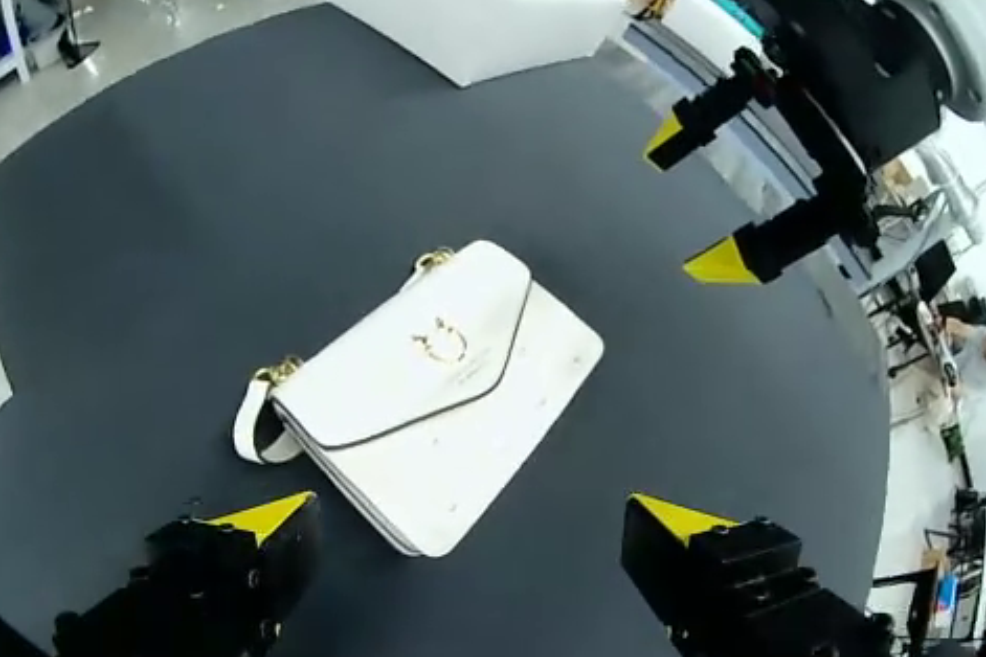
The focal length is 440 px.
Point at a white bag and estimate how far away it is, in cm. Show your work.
Position in the image: (428, 392)
Edge pixels: (348, 331), (518, 467)
Span in the image = √((518 - 348)² + (467 - 331)²) = 218 px
Real span ≈ 13.4 cm
Distance from the camera = focal length × real span / span in the image = 440 × 13.4 / 218 = 27.0 cm
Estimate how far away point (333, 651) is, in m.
0.231
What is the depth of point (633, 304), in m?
0.437
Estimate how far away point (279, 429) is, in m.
0.276
